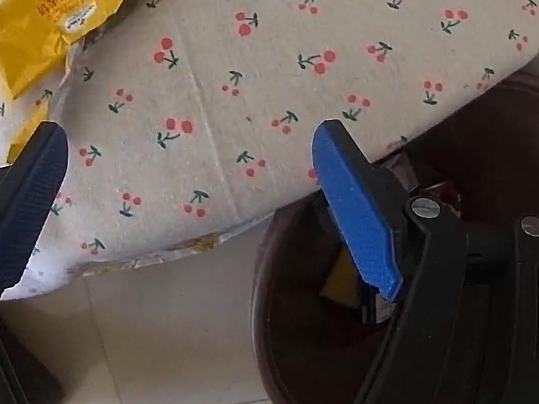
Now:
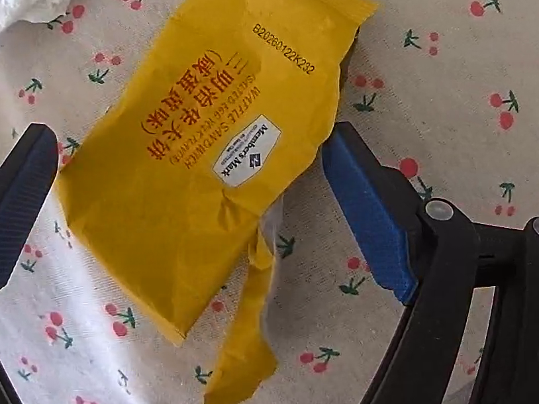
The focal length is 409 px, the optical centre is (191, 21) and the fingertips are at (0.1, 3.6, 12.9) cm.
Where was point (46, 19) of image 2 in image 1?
out of view
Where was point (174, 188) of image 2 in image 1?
[43, 31]
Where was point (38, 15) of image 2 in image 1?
out of view
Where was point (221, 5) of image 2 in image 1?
out of view
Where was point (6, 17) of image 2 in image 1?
out of view
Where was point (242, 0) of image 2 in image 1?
out of view
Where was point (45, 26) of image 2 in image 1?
out of view
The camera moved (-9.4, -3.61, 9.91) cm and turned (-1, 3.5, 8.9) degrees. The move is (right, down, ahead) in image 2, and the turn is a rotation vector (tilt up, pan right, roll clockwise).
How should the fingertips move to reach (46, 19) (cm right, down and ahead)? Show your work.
Match in image 1: out of view, so can't triangulate
Depth ≈ 15.5 cm
Right of the camera ≈ -5.8 cm
Down from the camera ≈ -0.1 cm
From the fingertips = (right, down, depth) − fingertips = (-5.8, -0.1, 15.5) − (0.1, 3.6, 12.9) = (-5.9, -3.7, 2.6) cm
Would closing now pinch that exact spot? no
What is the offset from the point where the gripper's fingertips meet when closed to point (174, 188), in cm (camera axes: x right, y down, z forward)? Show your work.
Match in image 1: (43, 31)
Lens distortion: too large to triangulate
Depth ≈ 11.3 cm
Right of the camera ≈ -0.5 cm
Down from the camera ≈ 4.9 cm
From the fingertips = (right, down, depth) − fingertips = (-0.5, 4.9, 11.3) − (0.1, 3.6, 12.9) = (-0.6, 1.3, -1.6) cm
Would closing now pinch that exact spot? yes
